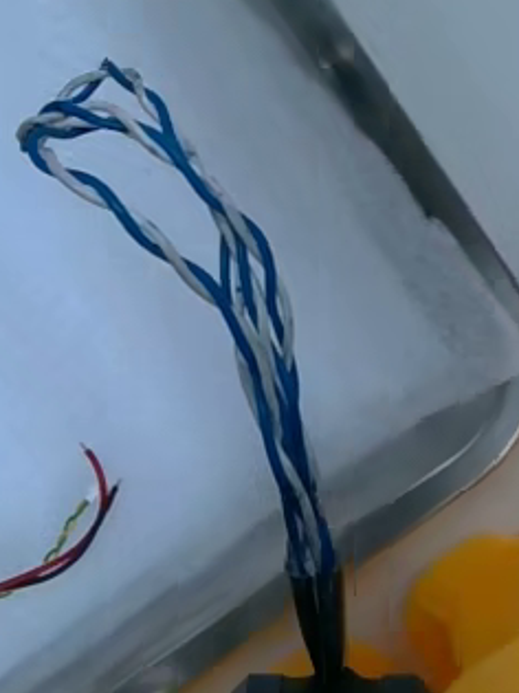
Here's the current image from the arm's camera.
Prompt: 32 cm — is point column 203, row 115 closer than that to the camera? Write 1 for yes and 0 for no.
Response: 1

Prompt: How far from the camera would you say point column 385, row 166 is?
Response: 21.2 cm

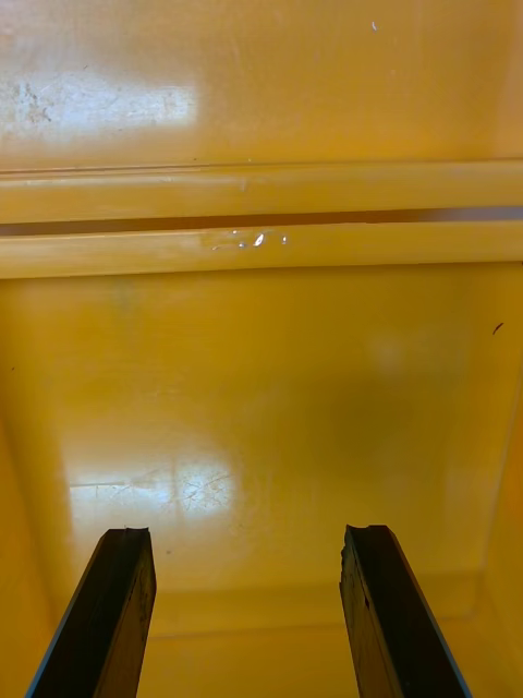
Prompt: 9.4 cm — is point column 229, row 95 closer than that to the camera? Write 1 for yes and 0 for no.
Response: 0

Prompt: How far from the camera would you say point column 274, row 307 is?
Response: 22.7 cm

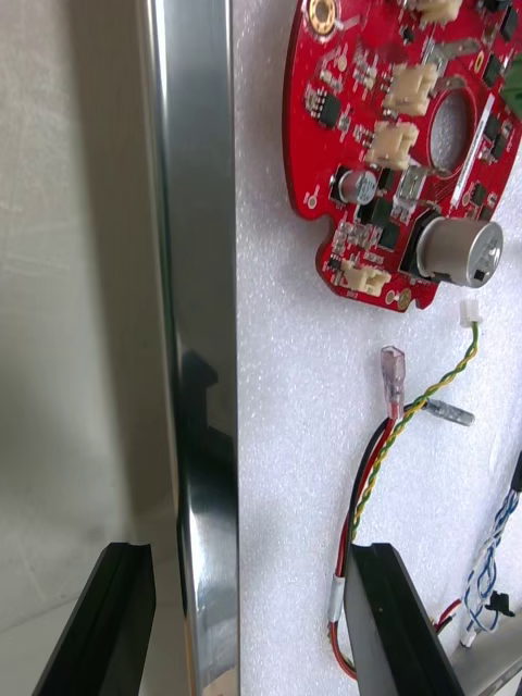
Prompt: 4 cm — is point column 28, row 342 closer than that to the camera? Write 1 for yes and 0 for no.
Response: 0

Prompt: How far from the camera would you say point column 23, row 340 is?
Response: 8.6 cm

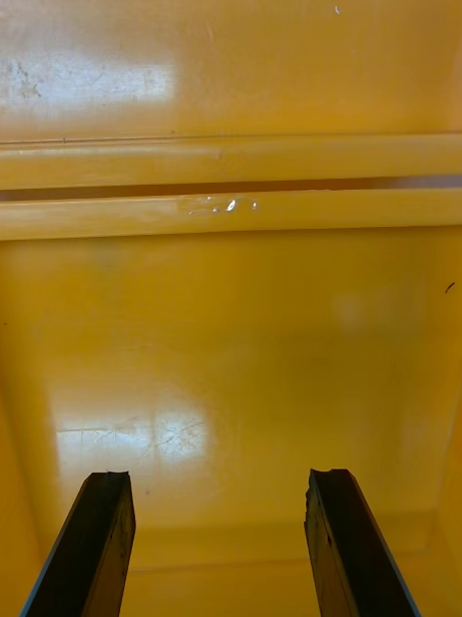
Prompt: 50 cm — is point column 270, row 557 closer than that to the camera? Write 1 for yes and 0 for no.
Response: 1

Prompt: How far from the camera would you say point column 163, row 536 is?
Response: 29.5 cm

